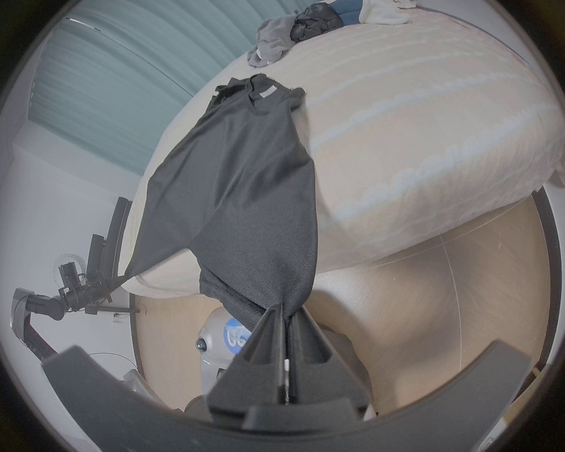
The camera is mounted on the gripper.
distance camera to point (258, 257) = 11.9 cm.
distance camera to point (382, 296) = 40.3 cm.
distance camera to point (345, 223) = 13.1 cm.
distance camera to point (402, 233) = 15.4 cm.
